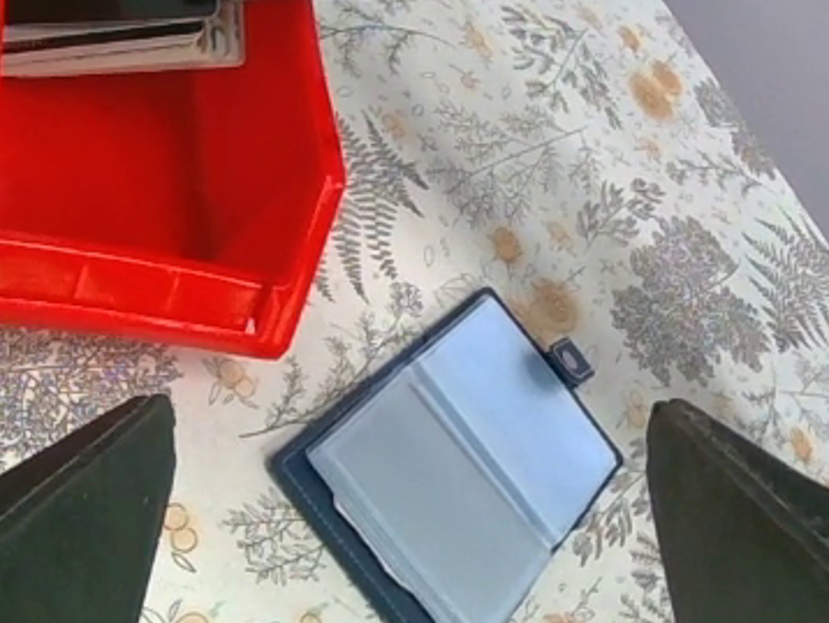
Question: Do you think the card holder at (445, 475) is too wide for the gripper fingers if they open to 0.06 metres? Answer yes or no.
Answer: Yes

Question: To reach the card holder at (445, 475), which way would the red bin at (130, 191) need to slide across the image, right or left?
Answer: Right

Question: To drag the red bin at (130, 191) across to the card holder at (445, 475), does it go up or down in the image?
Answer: Down

